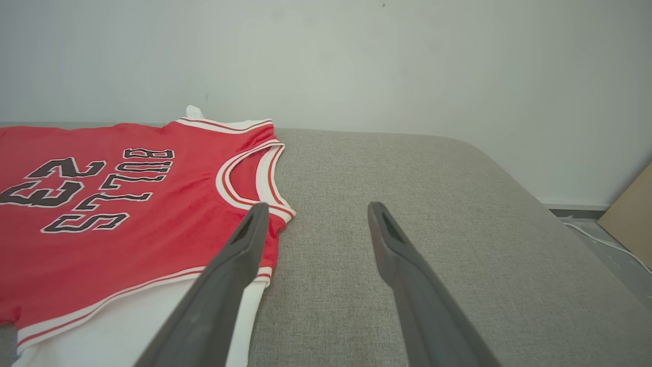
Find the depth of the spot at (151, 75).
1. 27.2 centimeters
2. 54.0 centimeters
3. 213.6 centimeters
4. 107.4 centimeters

2. 54.0 centimeters

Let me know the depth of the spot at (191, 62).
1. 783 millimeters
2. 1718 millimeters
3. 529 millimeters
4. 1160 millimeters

3. 529 millimeters

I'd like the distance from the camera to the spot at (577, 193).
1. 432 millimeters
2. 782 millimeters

2. 782 millimeters

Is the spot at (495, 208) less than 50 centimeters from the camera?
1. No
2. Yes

2. Yes

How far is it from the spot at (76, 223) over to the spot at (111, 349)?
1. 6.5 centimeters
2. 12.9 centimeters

2. 12.9 centimeters

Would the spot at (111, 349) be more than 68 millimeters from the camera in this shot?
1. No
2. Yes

2. Yes

